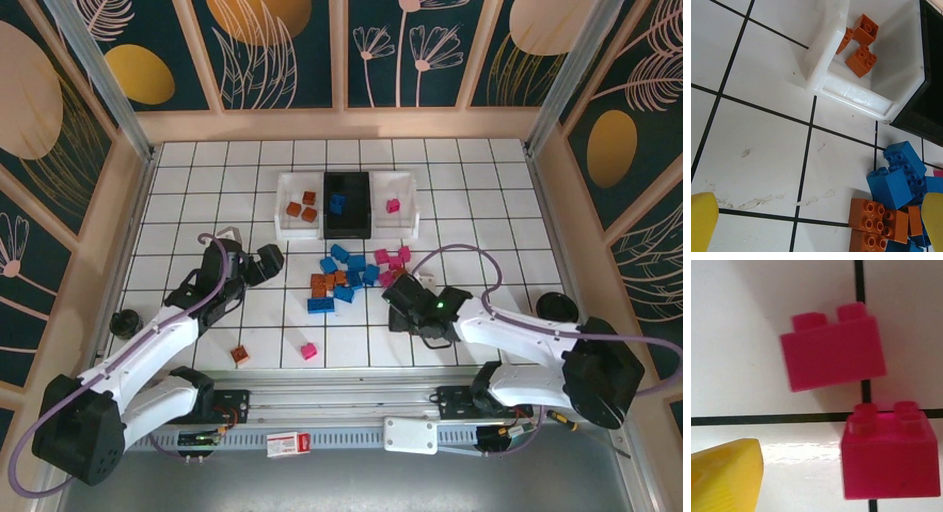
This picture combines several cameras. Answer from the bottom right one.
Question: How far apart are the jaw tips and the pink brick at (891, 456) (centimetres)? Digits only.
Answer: 0.9

